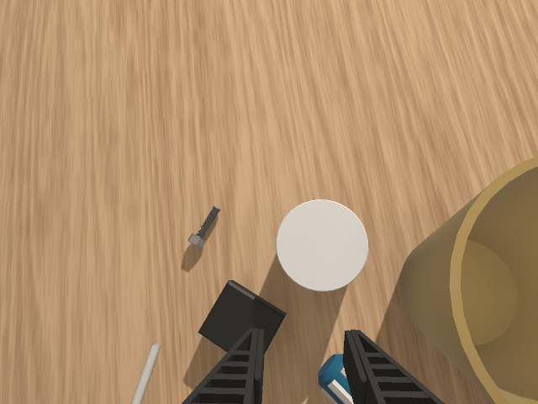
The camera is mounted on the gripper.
(1) how far is the cylinder seen at (322,245) in front of gripper along the direction its pointing
I need it in centimeters. No need to be exact. Answer in a sentence.
Solution: It's 5 cm.
(2) how far is the bolt seen at (203,229) in front of gripper along the direction its pointing
I need it in centimeters. No need to be exact. Answer in a sentence.
Solution: It's 9 cm.
(3) how far is the cup seen at (484,287) in front of gripper along the direction its pointing
I need it in centimeters. No need to be exact. Answer in a sentence.
Solution: It's 7 cm.
(4) how far is pixel (26,108) in front of gripper along the direction its pointing
I need it in centimeters. No need to be exact. Answer in a sentence.
Solution: It's 15 cm.
